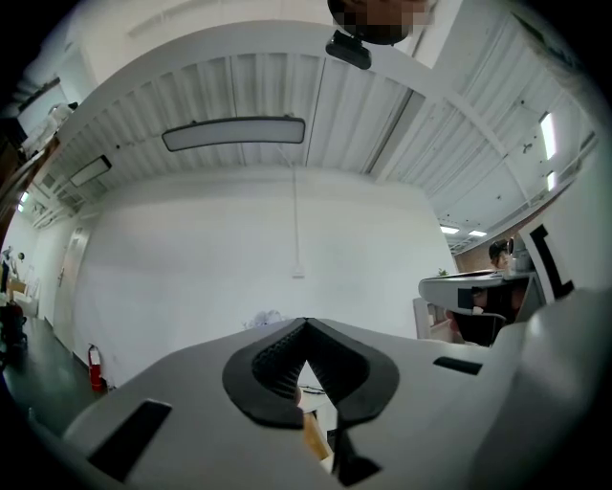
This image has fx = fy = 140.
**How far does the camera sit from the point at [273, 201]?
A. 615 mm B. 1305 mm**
B. 1305 mm

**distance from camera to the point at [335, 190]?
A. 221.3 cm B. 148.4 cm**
B. 148.4 cm

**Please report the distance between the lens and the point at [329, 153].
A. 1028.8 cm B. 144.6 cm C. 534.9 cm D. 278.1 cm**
B. 144.6 cm

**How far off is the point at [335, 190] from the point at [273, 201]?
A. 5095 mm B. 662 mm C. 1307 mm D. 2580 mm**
B. 662 mm

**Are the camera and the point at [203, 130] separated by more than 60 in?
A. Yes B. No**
B. No

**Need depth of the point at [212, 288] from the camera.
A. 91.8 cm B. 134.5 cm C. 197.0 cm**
A. 91.8 cm

